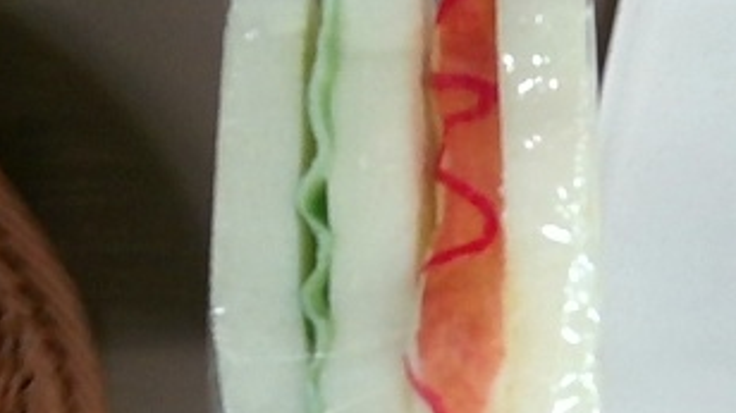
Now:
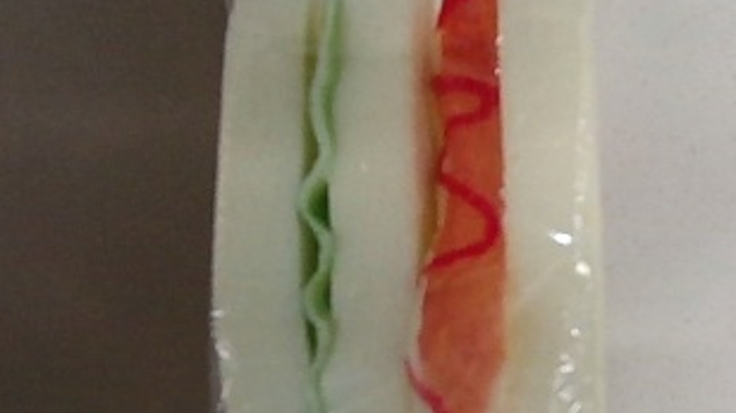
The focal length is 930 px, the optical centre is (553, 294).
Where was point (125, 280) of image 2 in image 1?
hidden
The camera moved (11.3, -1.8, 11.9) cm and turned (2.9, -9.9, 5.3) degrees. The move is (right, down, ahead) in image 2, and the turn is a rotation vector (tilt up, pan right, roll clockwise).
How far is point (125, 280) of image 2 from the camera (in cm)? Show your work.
In image 1: hidden, so can't triangulate
Estimated depth ≈ 22.6 cm
